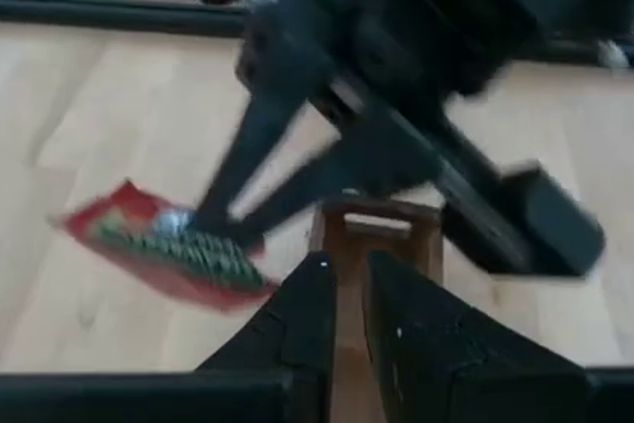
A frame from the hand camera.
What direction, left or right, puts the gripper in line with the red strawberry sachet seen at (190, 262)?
Left, judging by the image.

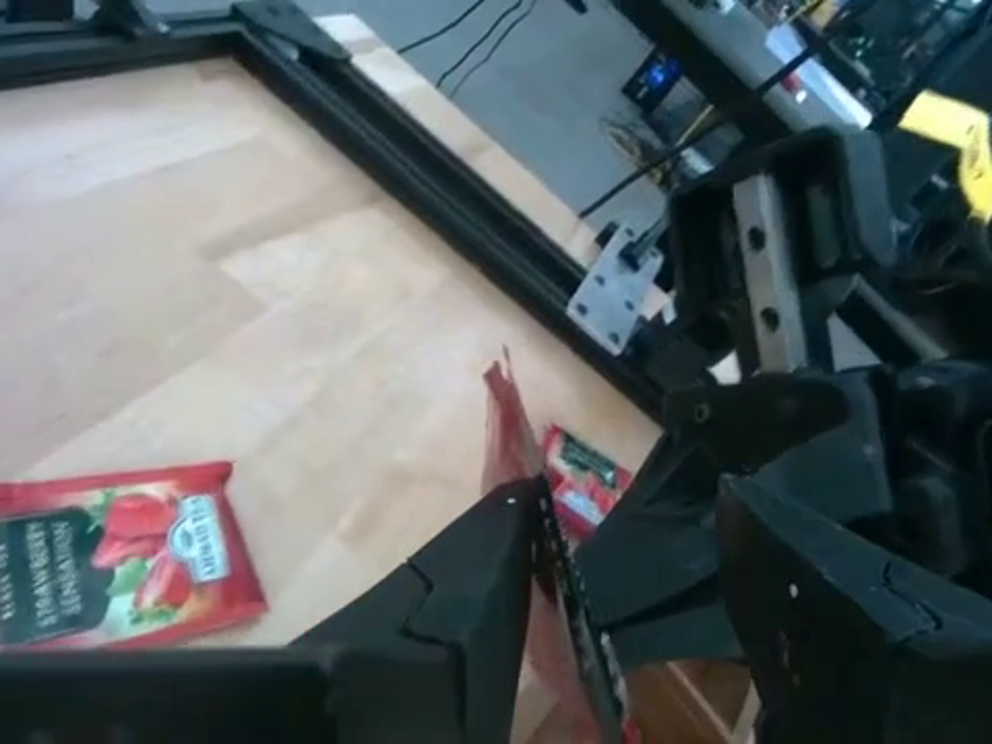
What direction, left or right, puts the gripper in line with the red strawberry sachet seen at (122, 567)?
Left, judging by the image.

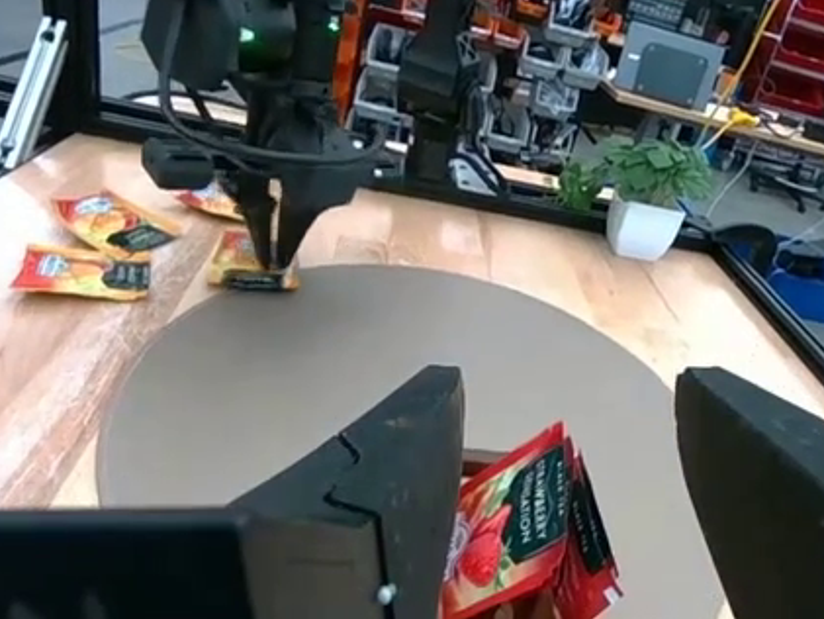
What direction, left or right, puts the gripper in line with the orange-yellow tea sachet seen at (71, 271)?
Left, judging by the image.

